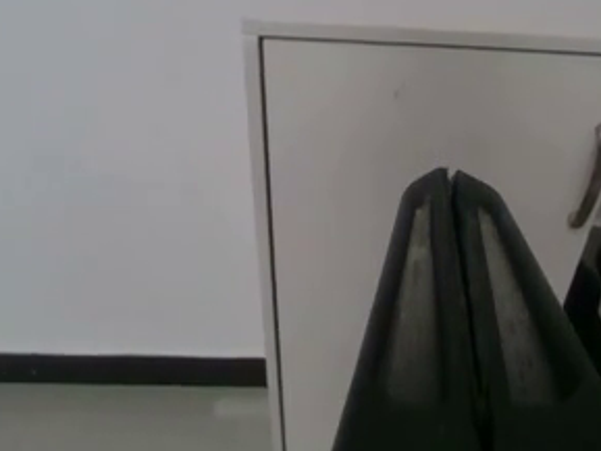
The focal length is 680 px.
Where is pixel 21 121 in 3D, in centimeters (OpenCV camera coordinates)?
(-34.2, -12.9, 89.2)

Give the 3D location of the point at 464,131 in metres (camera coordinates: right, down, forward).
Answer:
(0.122, -0.070, 0.494)

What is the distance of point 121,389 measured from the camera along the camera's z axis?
1.225 metres

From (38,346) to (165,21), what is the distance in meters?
0.650

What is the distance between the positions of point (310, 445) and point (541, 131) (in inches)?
19.00

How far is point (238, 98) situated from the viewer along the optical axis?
849 mm

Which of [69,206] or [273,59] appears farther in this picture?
[69,206]

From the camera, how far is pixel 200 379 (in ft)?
3.997

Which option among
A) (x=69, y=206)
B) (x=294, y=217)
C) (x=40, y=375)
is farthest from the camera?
(x=40, y=375)

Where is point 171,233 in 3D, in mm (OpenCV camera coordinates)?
(-182, 12, 1006)

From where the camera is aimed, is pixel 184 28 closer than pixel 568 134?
No

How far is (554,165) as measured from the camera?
1.684 feet

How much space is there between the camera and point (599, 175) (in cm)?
50.6

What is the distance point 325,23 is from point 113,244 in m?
0.663

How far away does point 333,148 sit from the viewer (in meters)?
0.506

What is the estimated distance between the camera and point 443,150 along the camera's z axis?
1.659 ft

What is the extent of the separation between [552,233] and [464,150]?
126 mm

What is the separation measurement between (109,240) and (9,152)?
0.177 m

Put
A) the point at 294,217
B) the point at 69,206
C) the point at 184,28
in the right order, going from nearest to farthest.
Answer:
the point at 294,217, the point at 184,28, the point at 69,206

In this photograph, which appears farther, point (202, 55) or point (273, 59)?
point (202, 55)

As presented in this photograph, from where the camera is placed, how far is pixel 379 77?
46.6 cm

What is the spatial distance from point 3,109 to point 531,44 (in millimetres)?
674

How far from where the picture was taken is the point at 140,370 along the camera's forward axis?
1209mm
